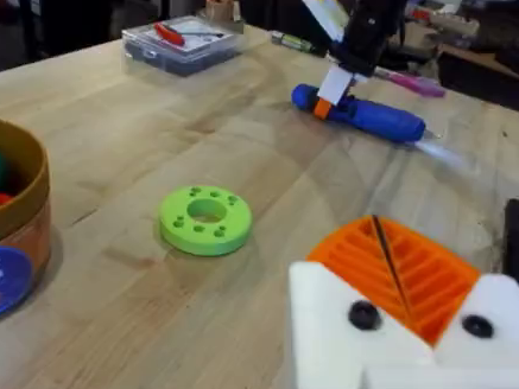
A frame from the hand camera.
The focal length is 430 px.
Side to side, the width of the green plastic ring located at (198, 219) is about 84mm.
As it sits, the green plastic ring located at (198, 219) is 21mm tall.
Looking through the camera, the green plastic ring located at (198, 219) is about 424mm away.
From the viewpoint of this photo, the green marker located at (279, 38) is 949mm away.
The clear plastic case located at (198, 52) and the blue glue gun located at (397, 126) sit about 348mm from each other.
